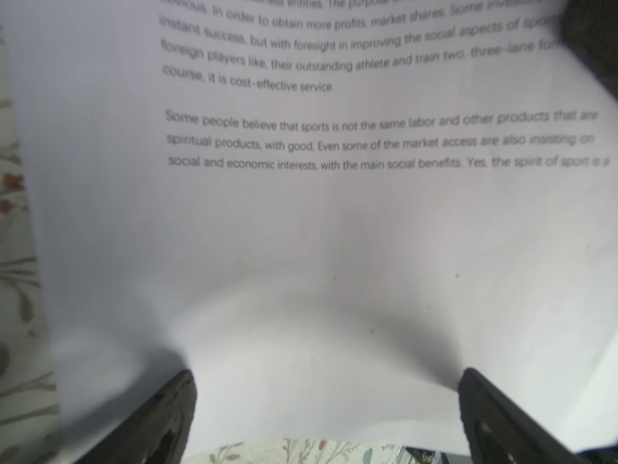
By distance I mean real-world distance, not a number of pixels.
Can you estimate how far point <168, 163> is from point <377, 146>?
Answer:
0.067 meters
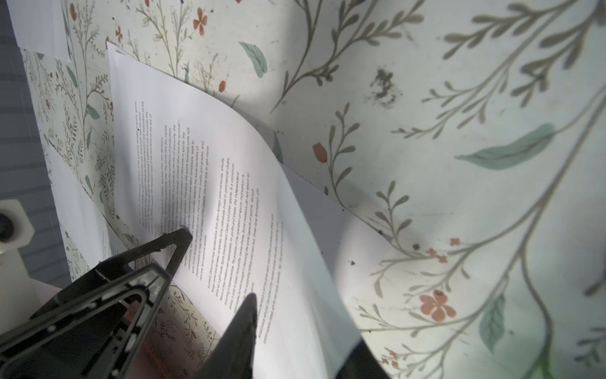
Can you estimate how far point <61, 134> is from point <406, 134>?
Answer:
0.505 meters
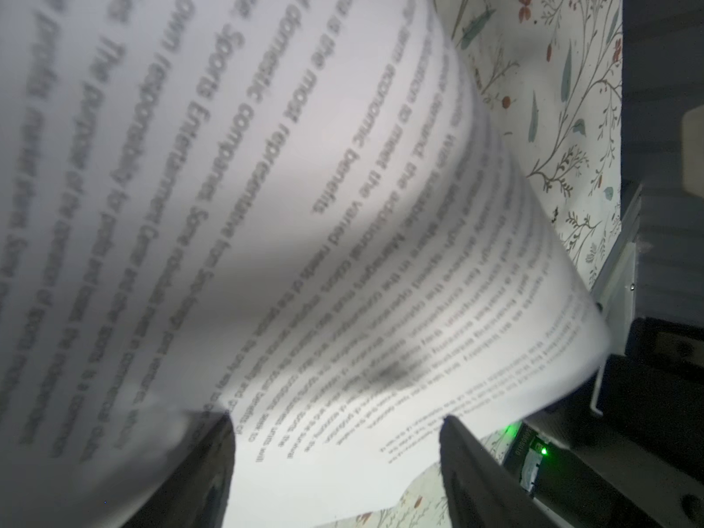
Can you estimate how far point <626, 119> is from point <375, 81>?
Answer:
0.413 meters
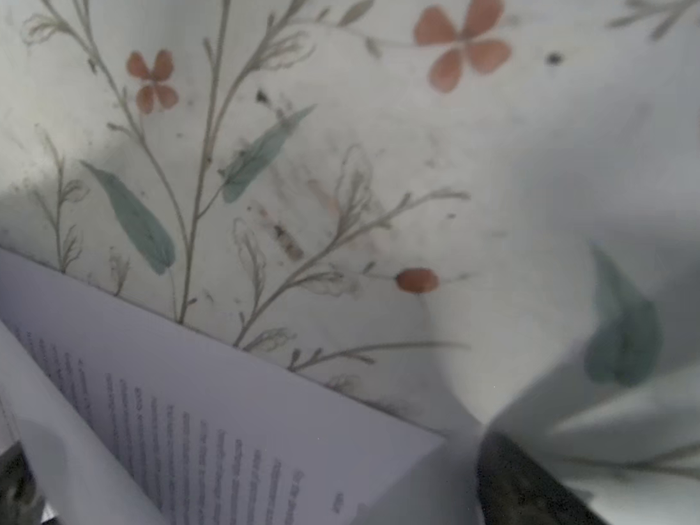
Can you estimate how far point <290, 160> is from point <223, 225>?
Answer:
0.024 meters
